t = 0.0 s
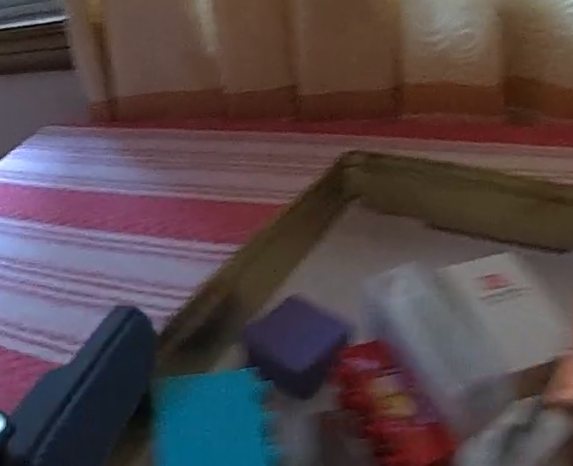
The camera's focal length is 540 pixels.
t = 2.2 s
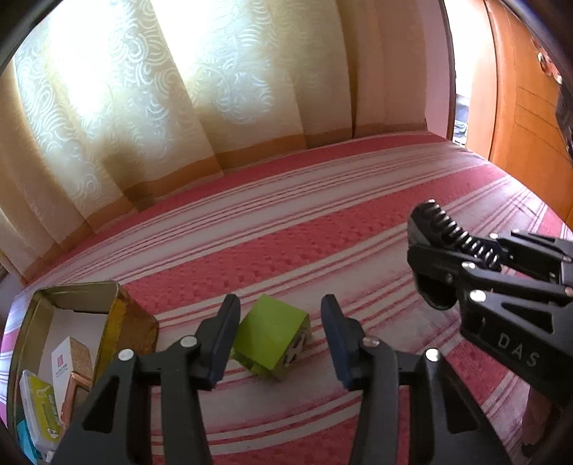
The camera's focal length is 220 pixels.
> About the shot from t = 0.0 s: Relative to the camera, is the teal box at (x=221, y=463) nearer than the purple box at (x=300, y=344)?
Yes.
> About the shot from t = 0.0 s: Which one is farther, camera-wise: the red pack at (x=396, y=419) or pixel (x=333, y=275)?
pixel (x=333, y=275)
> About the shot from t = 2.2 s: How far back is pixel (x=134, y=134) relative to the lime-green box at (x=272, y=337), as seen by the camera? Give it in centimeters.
12.5
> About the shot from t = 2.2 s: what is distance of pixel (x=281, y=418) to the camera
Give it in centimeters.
9.7
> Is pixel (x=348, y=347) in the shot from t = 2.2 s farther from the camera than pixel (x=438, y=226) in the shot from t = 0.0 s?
No.
